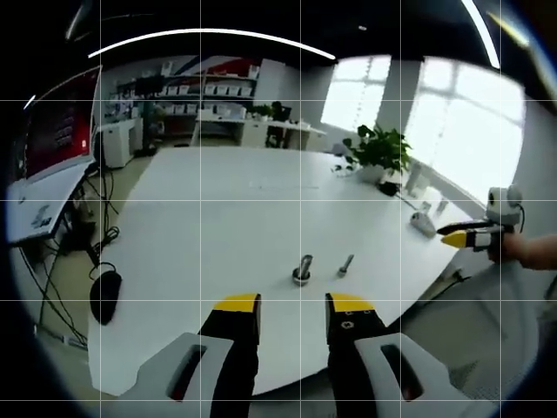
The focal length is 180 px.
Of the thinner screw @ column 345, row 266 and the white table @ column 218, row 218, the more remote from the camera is the white table.
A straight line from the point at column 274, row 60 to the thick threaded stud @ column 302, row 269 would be 6212 mm long.
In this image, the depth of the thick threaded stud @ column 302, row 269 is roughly 329 mm.
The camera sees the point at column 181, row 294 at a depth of 263 mm.
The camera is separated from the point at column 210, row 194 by 559 mm.
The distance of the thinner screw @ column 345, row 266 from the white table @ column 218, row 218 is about 341 mm.
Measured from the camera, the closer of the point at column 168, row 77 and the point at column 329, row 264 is the point at column 329, row 264.
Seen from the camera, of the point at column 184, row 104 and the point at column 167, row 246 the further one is the point at column 184, row 104.
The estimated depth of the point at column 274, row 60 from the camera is 4256 mm.
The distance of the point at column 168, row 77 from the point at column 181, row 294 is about 6059 mm.
